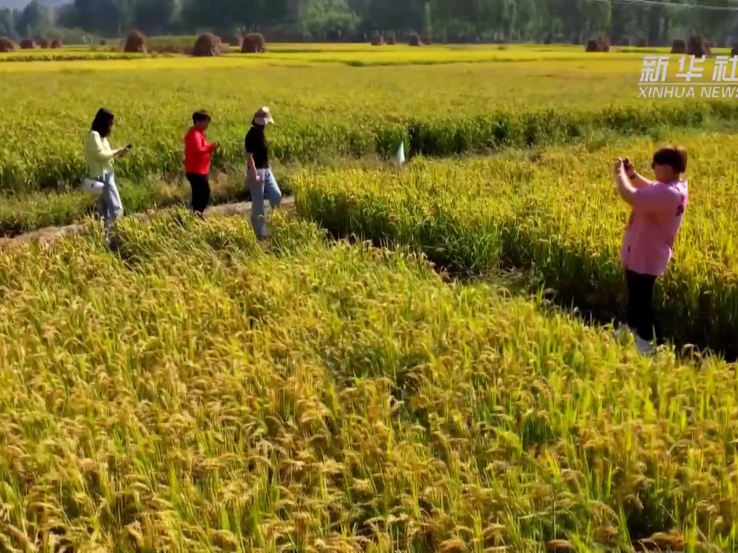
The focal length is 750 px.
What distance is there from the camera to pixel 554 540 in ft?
9.18

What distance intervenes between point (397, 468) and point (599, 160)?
9300mm

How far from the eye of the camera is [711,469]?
3.15 meters

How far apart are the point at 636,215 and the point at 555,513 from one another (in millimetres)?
2969

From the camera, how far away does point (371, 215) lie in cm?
826

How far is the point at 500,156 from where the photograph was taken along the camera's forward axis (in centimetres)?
1463

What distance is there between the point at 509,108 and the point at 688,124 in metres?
5.69

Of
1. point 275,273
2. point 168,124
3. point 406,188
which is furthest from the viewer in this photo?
point 168,124

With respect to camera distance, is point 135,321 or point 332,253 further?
point 332,253

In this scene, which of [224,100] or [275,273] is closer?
[275,273]

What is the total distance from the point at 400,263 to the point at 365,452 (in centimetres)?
283

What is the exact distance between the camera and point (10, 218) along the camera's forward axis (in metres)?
9.99

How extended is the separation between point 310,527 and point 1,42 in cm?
6331

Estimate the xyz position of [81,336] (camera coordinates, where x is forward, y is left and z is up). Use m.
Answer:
(4.65, 1.81, -0.38)

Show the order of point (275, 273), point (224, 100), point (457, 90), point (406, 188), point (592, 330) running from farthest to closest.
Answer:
point (457, 90) > point (224, 100) > point (406, 188) > point (275, 273) > point (592, 330)

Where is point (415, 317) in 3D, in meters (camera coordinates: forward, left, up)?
(4.93, -0.30, -0.27)

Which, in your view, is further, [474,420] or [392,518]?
[474,420]

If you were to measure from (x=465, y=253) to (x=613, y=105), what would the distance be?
15.4m

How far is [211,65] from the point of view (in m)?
37.4

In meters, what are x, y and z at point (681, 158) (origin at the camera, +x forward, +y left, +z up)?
(5.07, -2.05, 0.77)

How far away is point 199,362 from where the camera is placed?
4.22m

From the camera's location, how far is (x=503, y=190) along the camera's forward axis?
8899 mm

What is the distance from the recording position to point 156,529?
282 cm
